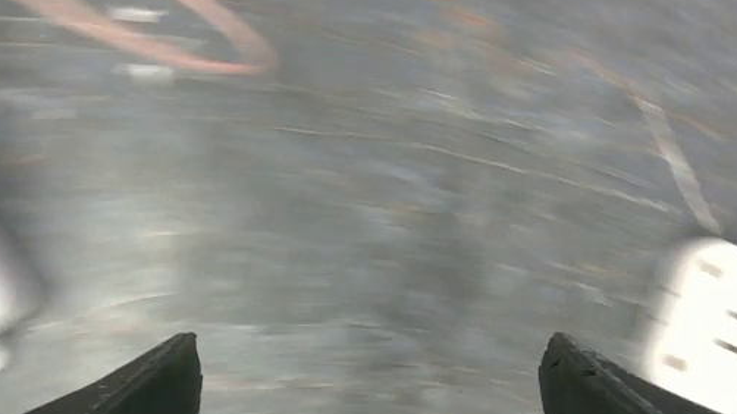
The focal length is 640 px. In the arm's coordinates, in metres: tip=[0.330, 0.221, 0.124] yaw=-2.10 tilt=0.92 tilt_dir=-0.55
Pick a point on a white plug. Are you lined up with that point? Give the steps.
White plug: pixel (736, 301)
Where the gripper would land, going straight down: (367, 323)
Gap right in the picture ≈ 0.147 m
Gap up in the picture ≈ 0.008 m
Picture right, in the arm's axes = (cos(yaw), sin(yaw)) = (cos(-2.10), sin(-2.10)) = (-0.505, -0.863)
Picture up, in the arm's axes = (-sin(yaw), cos(yaw)) = (0.863, -0.505)
Move = gap right * picture right + gap up * picture up = 0.147 * (-0.505, -0.863) + 0.008 * (0.863, -0.505) = (-0.067, -0.131) m
Target = tip + move = (0.330, 0.221) + (-0.067, -0.131) = (0.263, 0.090) m
Distance to move = sqrt((-0.067)^2 + (-0.131)^2) = 0.147 m
Lined up (within 0.02 m)? 0.147 >= 0.02, so no
